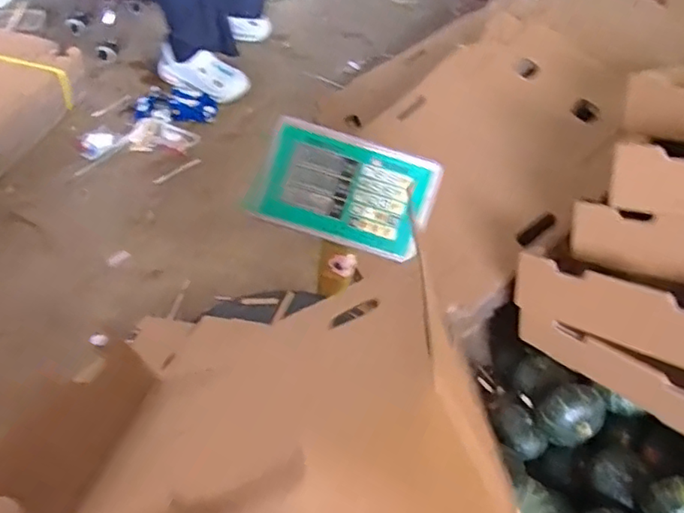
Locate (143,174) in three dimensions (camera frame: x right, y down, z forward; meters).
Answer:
(-0.455, -0.187, 1.320)

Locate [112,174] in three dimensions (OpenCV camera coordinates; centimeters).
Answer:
(-52.5, -18.7, 132.3)

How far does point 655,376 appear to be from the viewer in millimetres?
785

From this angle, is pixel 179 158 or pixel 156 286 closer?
pixel 156 286

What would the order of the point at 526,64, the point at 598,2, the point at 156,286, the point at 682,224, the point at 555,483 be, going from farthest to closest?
the point at 598,2
the point at 526,64
the point at 156,286
the point at 555,483
the point at 682,224

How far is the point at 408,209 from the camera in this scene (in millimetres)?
811

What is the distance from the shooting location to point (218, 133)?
1.44 meters

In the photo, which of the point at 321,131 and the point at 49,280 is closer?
the point at 321,131

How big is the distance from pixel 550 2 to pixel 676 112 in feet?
2.30

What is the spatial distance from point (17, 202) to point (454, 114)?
3.145ft

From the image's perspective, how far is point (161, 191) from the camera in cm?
127.9

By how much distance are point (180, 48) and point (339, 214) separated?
3.050 feet

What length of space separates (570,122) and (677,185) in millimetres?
388

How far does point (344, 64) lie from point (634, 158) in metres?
1.16

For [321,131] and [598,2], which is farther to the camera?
[598,2]

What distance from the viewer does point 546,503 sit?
75.3 cm

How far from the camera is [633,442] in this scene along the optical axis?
88.6 cm

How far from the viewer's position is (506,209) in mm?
1068

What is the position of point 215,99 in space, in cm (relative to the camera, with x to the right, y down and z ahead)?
(-32.9, -40.7, 150.0)

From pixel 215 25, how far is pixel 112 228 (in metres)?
0.64

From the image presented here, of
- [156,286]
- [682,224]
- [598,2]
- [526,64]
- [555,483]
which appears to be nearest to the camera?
[682,224]

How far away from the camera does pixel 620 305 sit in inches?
30.27

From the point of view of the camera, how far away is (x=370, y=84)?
4.930ft
